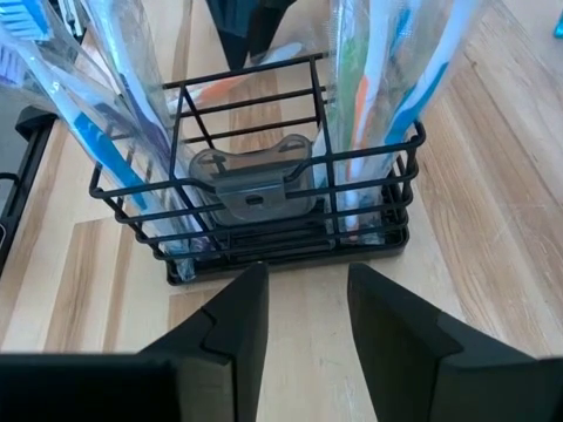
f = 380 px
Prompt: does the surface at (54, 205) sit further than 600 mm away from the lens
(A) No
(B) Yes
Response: A

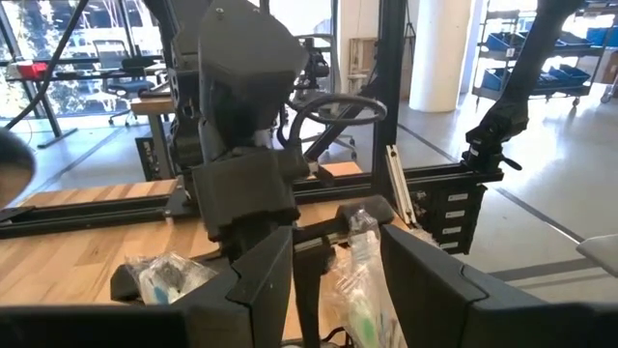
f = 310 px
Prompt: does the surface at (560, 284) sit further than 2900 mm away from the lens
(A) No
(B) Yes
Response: A

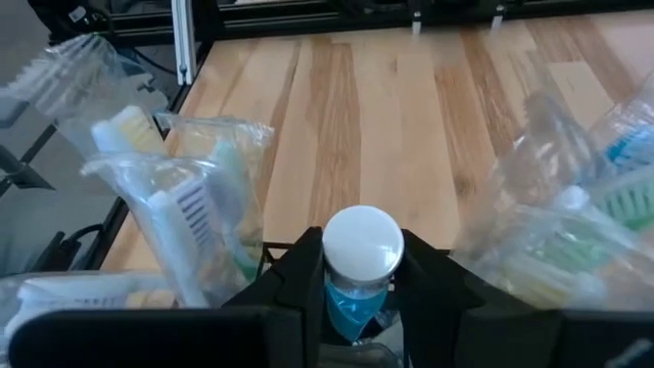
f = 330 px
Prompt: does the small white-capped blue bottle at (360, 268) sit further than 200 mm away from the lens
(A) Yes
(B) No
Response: B

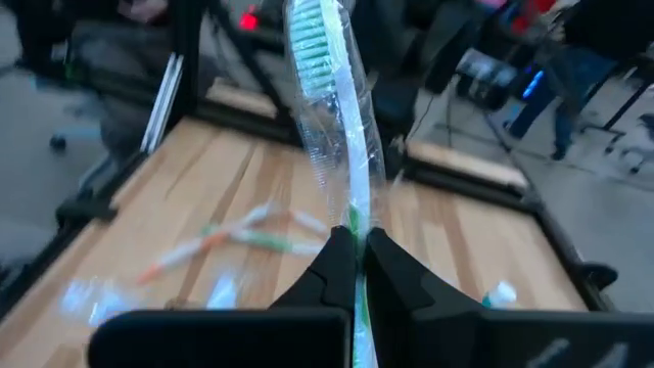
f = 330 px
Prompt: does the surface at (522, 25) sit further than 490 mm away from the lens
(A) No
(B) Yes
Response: A

